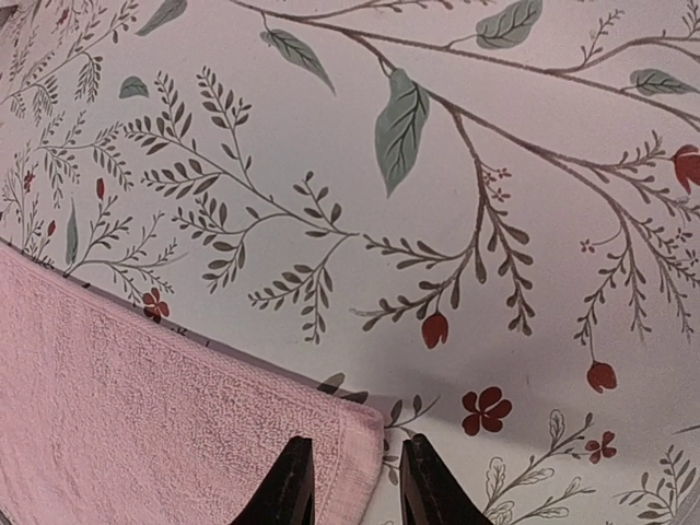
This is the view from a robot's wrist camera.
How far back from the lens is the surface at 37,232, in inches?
6.3in
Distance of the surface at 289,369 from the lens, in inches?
4.7in
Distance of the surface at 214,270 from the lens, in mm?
126mm
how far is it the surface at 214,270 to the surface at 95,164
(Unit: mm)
89mm
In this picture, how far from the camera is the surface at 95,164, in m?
0.144m
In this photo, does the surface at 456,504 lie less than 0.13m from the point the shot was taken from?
Yes
